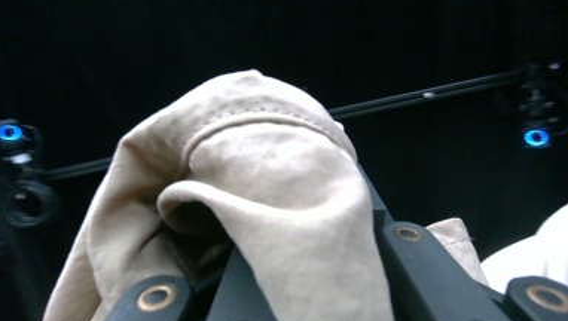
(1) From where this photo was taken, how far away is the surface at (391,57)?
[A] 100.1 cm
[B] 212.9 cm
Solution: [A] 100.1 cm
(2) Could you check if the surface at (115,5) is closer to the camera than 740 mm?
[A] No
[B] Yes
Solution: [A] No
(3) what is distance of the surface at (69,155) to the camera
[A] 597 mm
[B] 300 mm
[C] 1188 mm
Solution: [C] 1188 mm
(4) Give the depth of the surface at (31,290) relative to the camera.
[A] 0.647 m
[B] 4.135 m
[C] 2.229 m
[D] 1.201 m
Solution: [D] 1.201 m
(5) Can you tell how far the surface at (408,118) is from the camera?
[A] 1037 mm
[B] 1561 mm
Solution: [A] 1037 mm
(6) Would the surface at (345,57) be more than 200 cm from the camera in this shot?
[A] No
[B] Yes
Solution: [A] No
